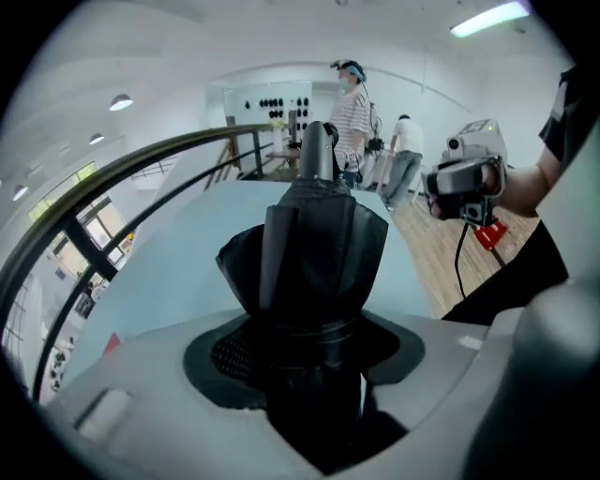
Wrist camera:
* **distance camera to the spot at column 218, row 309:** 0.226 meters.
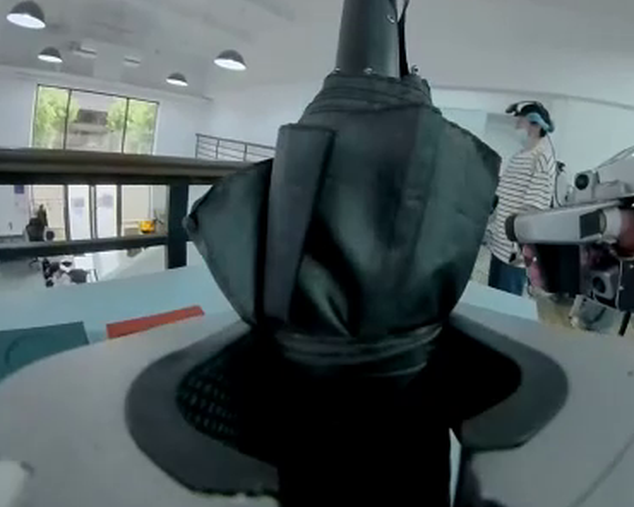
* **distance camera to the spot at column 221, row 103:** 6.143 meters.
